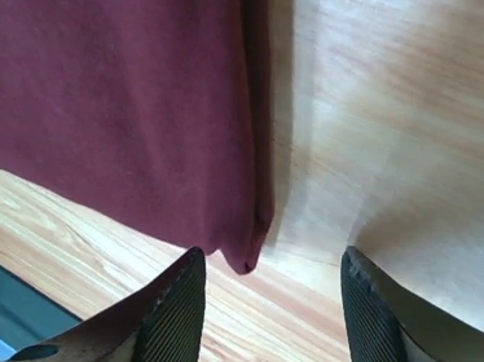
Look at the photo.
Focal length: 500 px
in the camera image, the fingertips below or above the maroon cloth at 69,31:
below
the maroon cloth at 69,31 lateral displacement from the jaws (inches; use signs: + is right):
-2.2
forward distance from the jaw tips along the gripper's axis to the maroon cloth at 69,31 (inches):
1.6
